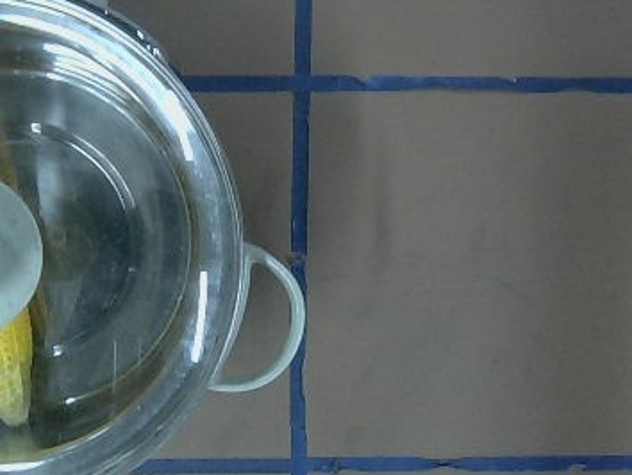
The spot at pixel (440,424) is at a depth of 20.8 inches.
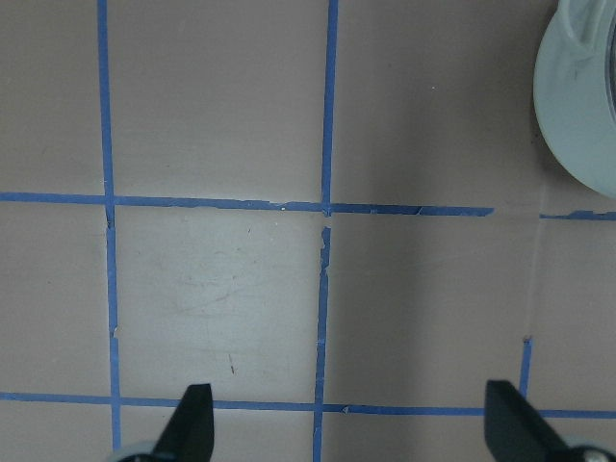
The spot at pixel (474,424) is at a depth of 21.0 inches.
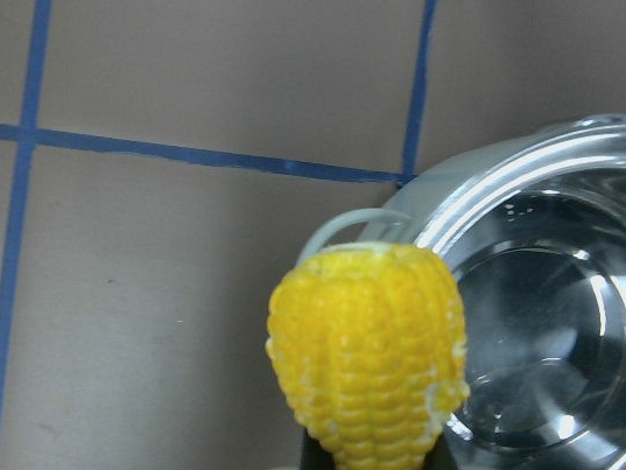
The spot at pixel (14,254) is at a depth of 13.7 inches.
